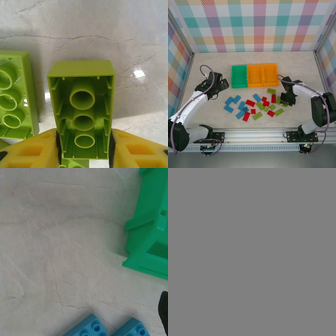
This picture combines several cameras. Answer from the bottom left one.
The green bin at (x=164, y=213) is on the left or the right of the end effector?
right
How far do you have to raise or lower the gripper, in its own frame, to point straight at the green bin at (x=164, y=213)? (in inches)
up by 0.4 in
